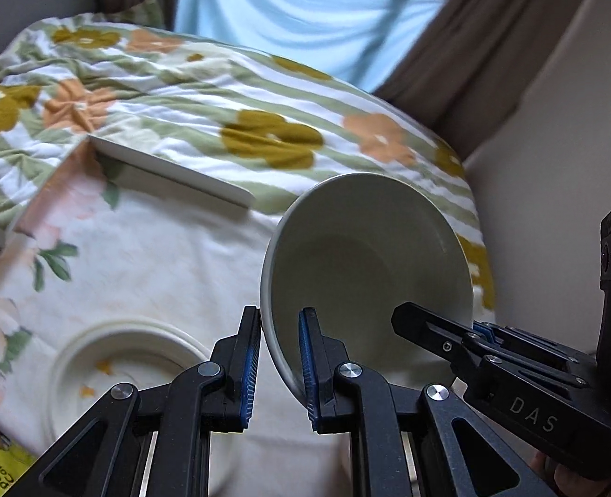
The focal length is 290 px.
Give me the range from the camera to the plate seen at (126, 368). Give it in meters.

0.237 m.

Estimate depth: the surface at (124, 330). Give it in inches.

9.2 in.

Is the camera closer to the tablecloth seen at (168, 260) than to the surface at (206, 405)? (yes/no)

No.

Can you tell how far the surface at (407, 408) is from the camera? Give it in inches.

2.7 in.

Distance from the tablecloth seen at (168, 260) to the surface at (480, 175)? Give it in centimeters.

146.7 cm.

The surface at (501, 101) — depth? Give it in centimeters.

102.1 cm.

